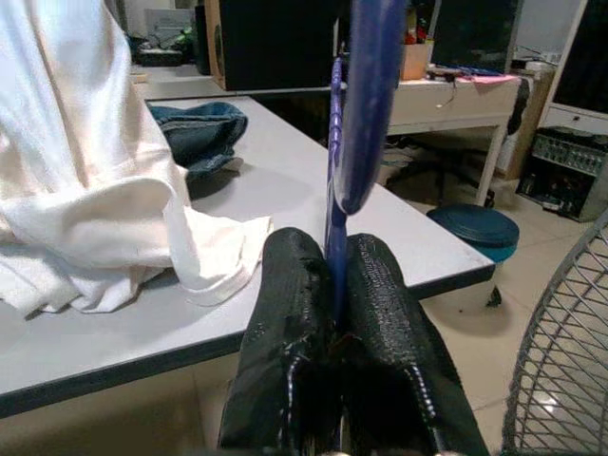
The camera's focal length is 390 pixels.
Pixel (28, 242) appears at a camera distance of 0.21 metres.
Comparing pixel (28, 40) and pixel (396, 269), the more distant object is pixel (28, 40).
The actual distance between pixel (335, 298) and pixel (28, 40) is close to 0.26 metres.
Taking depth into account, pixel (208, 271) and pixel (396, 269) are 0.19 metres apart.
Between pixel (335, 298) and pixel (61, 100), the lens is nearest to pixel (335, 298).
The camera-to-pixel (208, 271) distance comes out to 0.25 metres.
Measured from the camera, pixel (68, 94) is 0.24 metres away.
